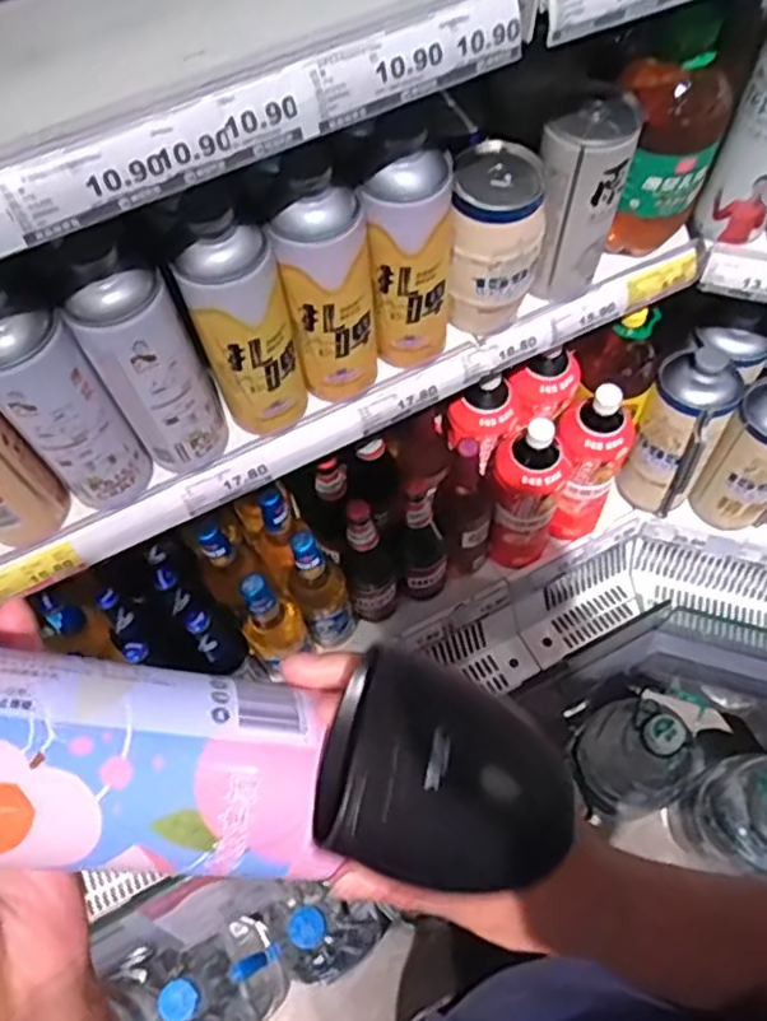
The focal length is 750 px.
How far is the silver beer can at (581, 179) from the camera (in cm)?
71.1
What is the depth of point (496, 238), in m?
0.67
